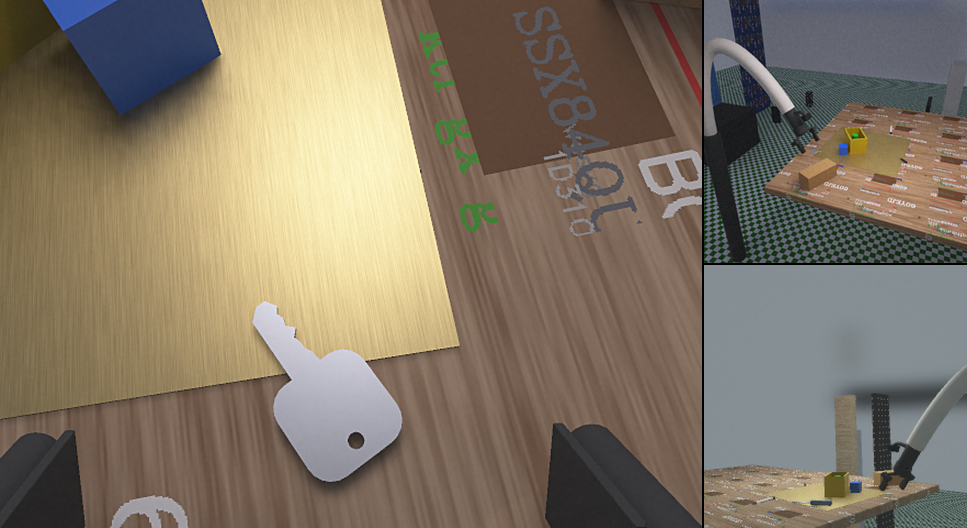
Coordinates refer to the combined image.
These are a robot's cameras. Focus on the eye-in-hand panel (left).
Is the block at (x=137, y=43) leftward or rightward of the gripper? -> left
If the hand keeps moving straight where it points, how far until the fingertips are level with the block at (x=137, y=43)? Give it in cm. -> 7 cm
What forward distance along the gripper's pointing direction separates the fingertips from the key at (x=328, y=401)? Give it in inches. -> 1 in
